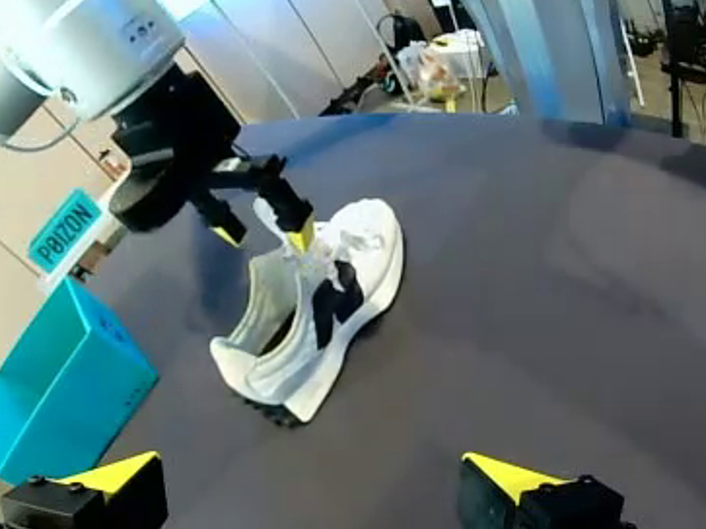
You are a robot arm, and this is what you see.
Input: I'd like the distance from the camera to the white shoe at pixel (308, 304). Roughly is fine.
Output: roughly 392 mm
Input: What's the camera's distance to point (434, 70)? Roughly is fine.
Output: roughly 2267 mm
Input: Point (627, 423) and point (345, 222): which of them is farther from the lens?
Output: point (345, 222)
